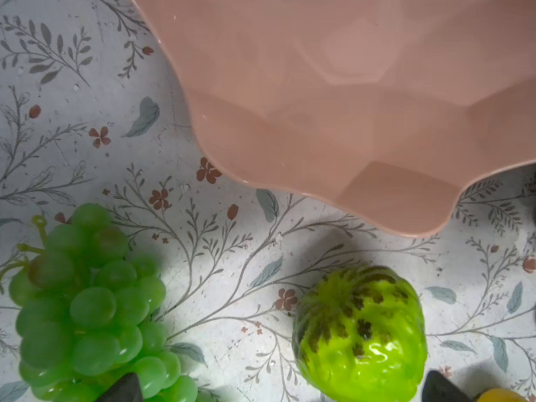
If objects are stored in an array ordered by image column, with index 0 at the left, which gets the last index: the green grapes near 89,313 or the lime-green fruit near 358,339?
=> the lime-green fruit
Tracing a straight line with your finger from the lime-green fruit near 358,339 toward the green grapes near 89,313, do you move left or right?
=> left
